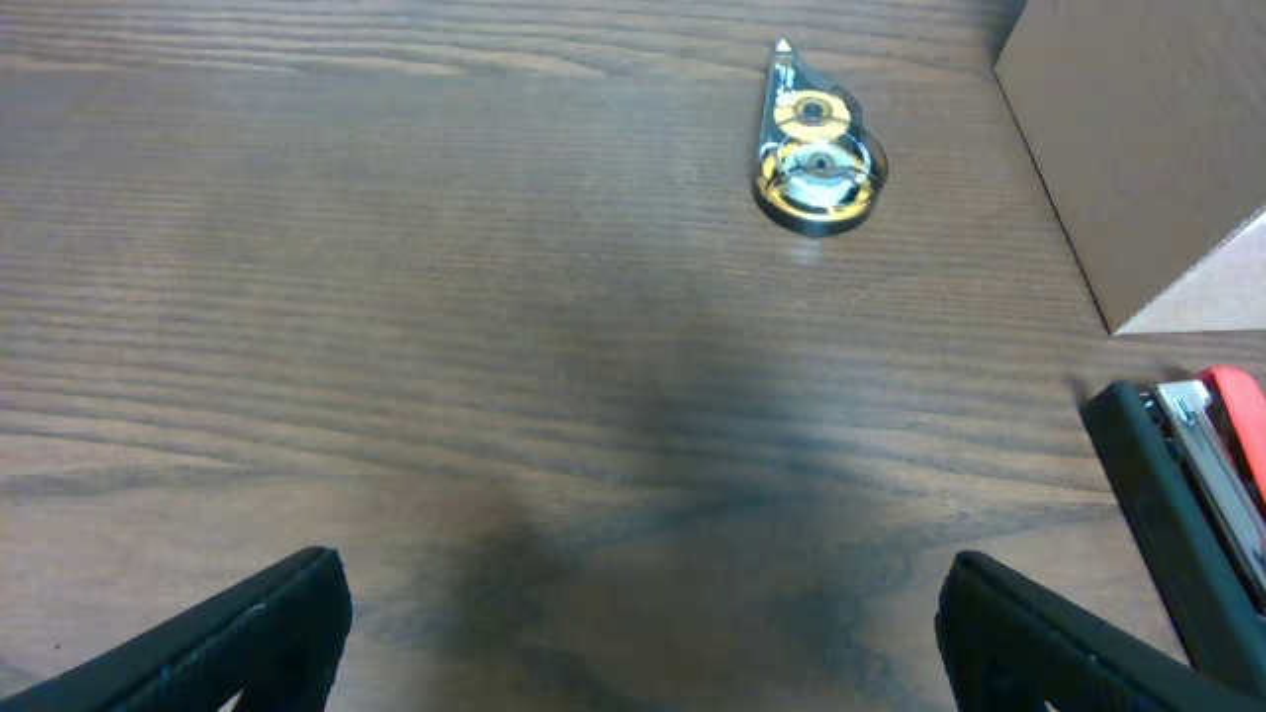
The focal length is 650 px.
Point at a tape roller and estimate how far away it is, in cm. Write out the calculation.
Position in the image: (819, 171)
Edges: (759, 130), (882, 151)
Size in the image = √((882 − 759)² + (151 − 130)²) = 125 px
Physical size ≈ 4.6 cm
Depth = focal length × physical size ÷ size in the image = 650 × 4.6 ÷ 125 = 23.9 cm
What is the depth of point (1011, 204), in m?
0.235
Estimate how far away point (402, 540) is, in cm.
18.0
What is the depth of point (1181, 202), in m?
0.173
